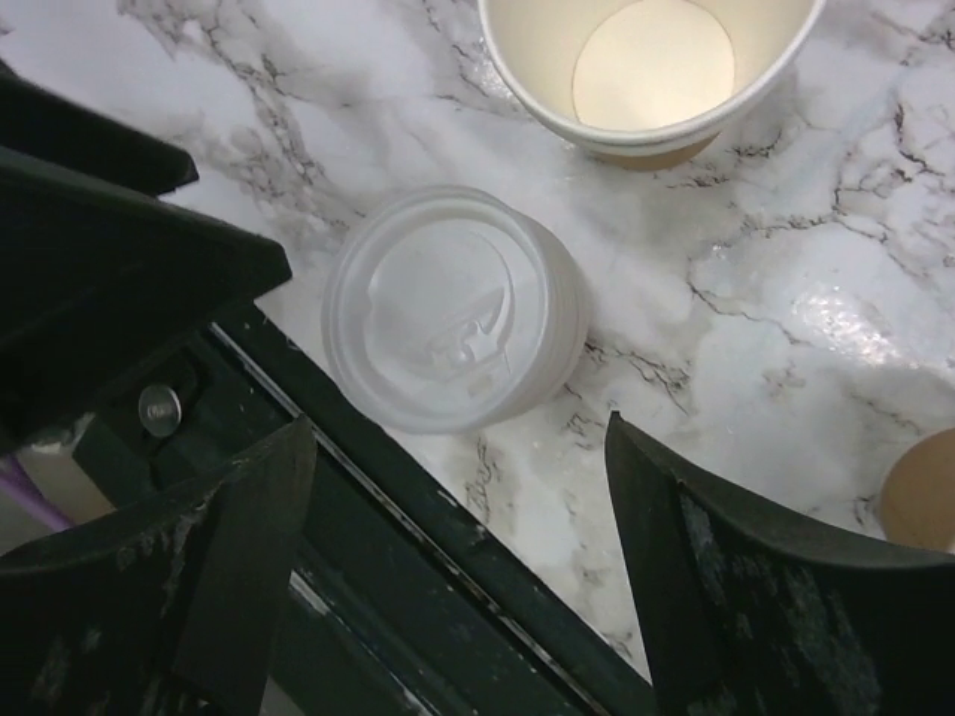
In this photo, which edge of the lid faces toward the paper cup: left or right?
right
Passing an item from the spot of the paper cup to the spot of the lid, which image direction does it move: right or left?
left
